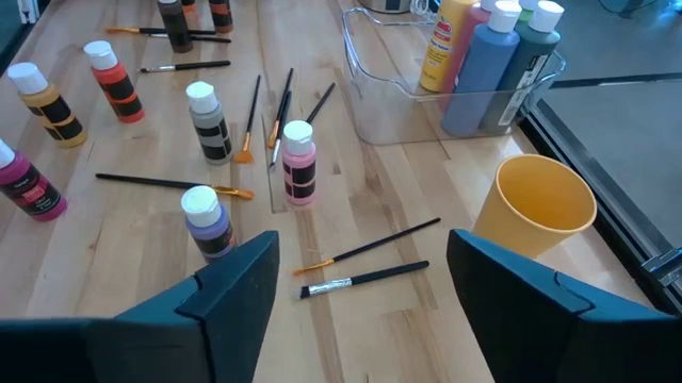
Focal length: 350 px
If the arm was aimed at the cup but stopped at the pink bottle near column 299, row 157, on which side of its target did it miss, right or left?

left

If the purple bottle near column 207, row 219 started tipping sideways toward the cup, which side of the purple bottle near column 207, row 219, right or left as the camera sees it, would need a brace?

right

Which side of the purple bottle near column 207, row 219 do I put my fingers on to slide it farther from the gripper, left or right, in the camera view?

right

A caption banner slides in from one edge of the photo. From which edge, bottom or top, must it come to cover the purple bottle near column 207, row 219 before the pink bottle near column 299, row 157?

bottom

